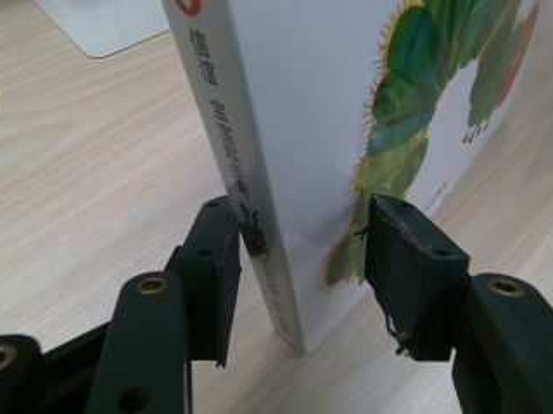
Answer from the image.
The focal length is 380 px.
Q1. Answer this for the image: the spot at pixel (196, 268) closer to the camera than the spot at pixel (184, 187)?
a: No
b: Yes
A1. b

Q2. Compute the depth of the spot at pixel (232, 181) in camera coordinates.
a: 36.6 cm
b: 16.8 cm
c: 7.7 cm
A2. c

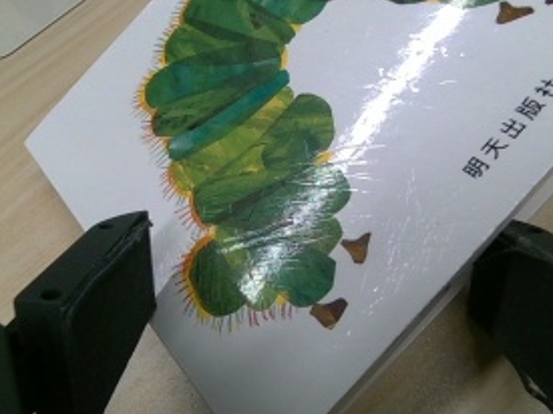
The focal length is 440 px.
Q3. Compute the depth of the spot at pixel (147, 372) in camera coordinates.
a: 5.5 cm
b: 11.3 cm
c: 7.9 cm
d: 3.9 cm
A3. b

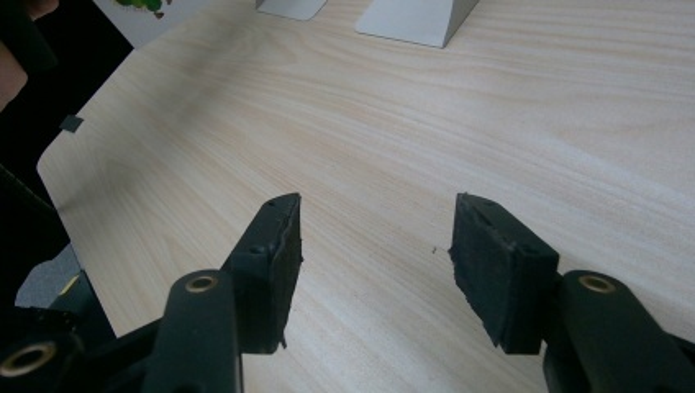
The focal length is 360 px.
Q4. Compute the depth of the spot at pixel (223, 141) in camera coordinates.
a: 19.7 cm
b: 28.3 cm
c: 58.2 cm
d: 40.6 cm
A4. b

